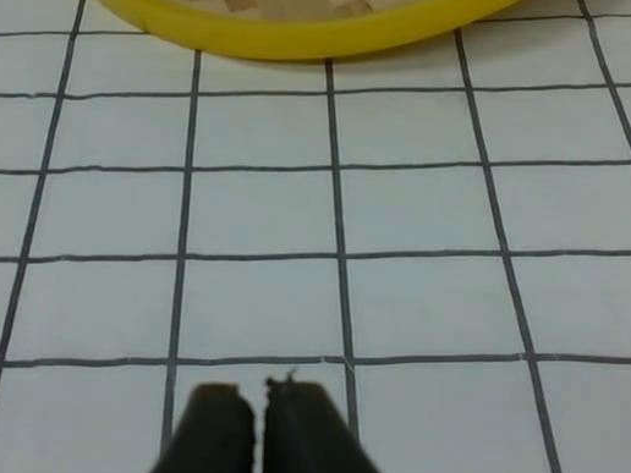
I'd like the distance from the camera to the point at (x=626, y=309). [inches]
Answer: 12.4 inches
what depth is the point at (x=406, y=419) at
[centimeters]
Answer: 28.6 centimeters
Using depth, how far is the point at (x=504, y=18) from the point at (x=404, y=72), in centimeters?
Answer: 5.1 centimeters
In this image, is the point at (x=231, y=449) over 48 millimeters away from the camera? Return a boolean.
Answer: true
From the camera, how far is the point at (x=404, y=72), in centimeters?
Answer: 39.1 centimeters
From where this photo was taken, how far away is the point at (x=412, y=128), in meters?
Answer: 0.369 meters
